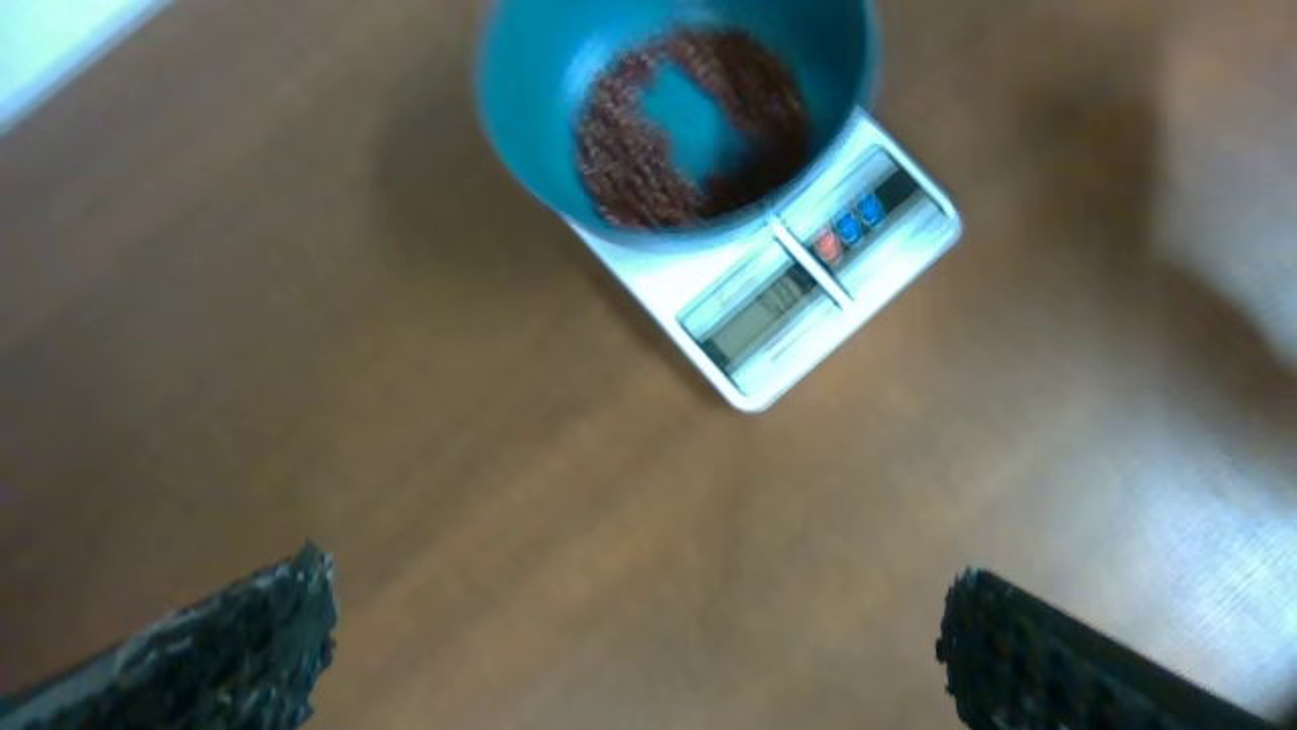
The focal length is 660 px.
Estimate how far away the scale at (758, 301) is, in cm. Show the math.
Physical size ~ 15.5 cm
Opposite edges: (659, 322), (879, 127)
Size in pixels = sqrt((879 - 659)**2 + (322 - 127)**2) = 294 px
Depth = focal length * physical size / size in pixels = 660 * 15.5 / 294 = 34.8 cm
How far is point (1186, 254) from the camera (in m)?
0.33
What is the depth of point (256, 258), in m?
0.40
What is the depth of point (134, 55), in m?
0.45
